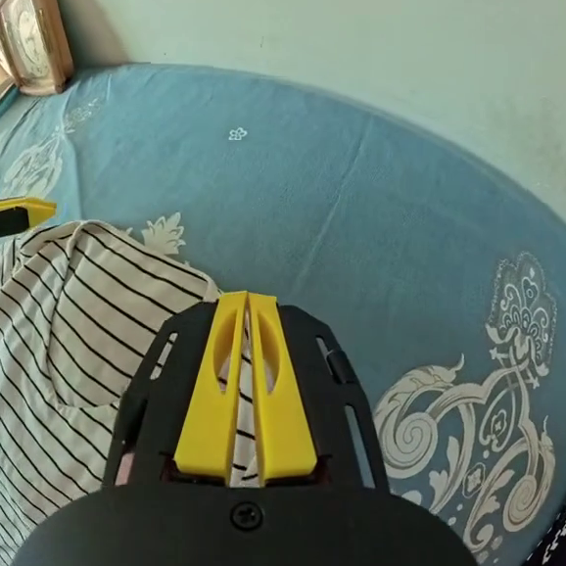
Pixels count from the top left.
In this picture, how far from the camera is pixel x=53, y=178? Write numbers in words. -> Thirty-five centimetres.
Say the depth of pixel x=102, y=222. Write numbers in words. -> Thirty centimetres.
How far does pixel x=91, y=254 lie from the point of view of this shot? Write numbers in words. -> Twenty-nine centimetres.
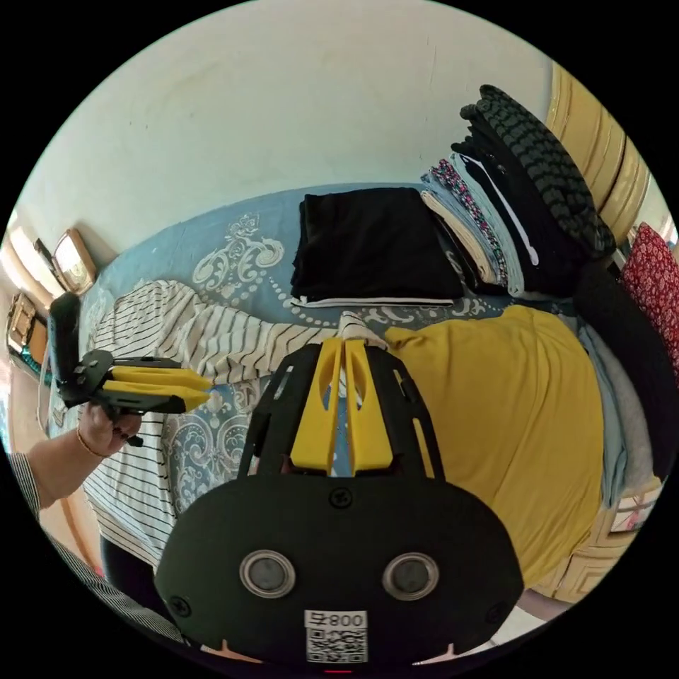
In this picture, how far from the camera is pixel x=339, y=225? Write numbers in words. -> Thirty-nine centimetres.
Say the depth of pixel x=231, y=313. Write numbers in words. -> Thirty-five centimetres.
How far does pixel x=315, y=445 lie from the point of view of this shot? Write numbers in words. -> Six centimetres.
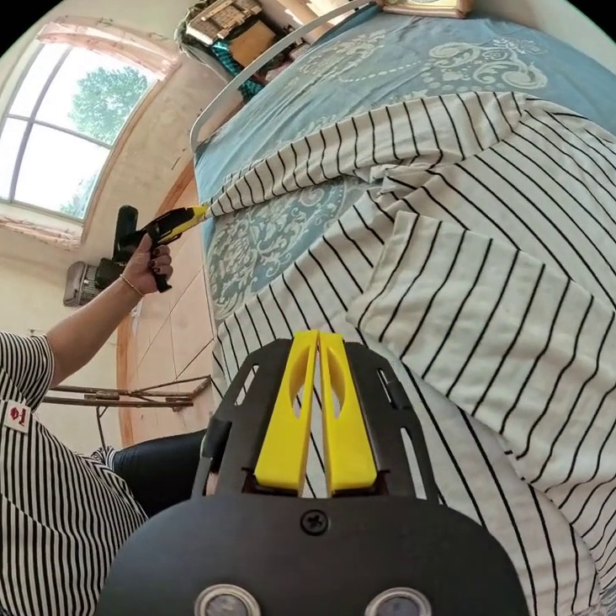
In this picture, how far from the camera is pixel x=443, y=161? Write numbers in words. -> Twenty-three centimetres.
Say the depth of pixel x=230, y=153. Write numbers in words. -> Sixty-one centimetres.
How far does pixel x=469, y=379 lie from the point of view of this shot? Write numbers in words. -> Seventeen centimetres.
